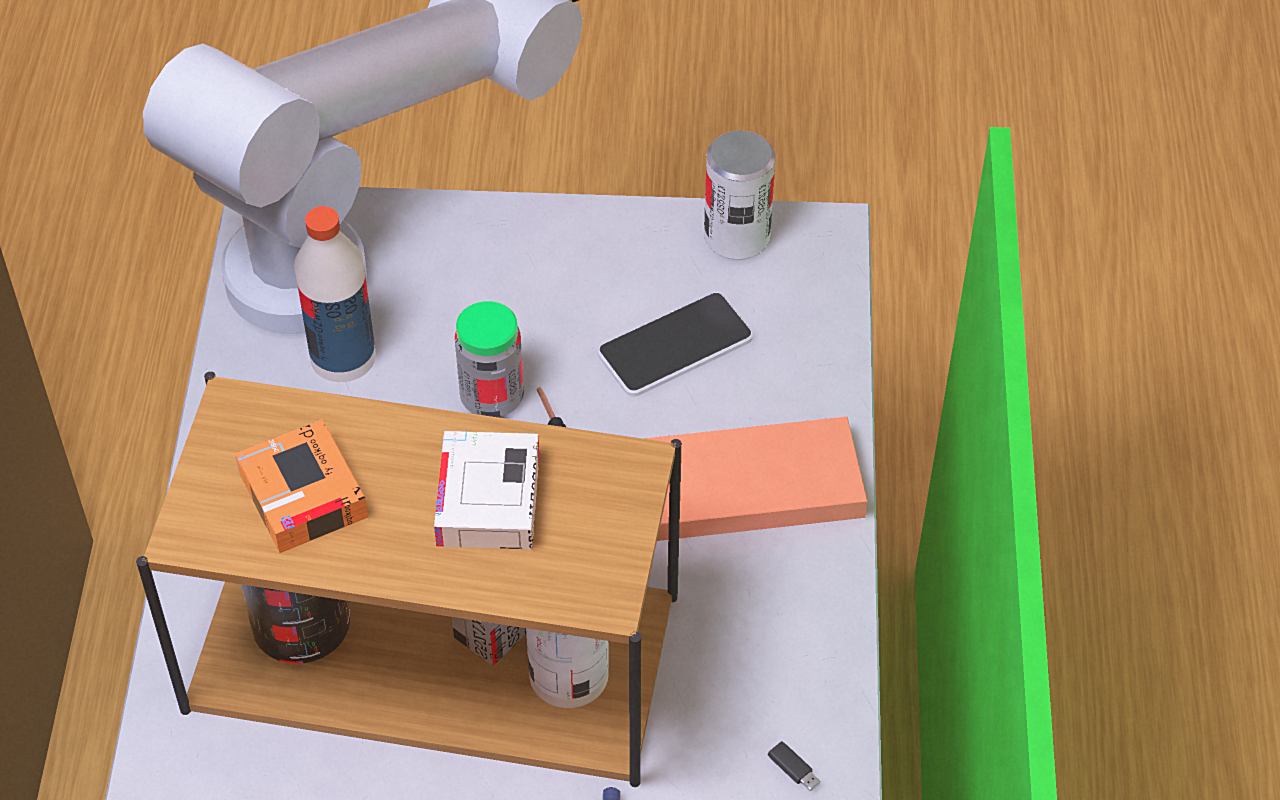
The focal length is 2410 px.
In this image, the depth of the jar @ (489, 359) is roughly 2.19 meters.
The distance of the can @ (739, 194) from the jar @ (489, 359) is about 0.30 meters.
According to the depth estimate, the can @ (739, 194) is 2.30 meters from the camera.
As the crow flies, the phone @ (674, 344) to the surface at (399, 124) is 1.24 meters.
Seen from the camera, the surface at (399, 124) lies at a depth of 3.43 meters.
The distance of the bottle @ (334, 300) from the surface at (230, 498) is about 0.32 meters.
